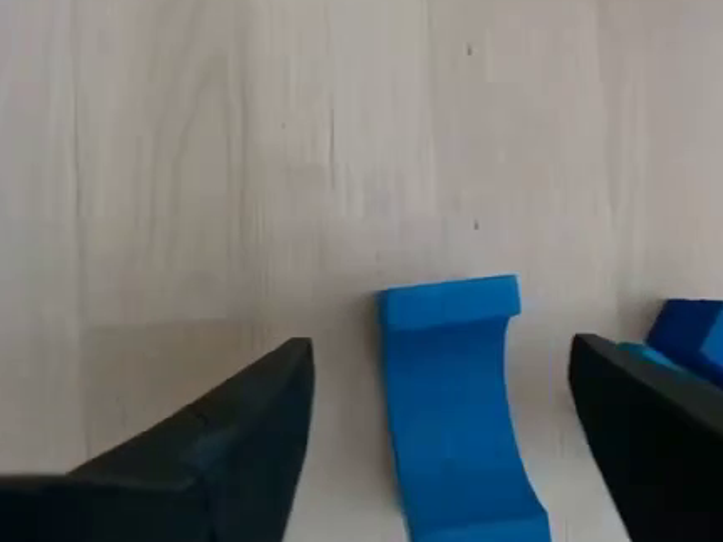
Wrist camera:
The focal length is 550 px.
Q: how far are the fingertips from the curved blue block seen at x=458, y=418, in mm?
28
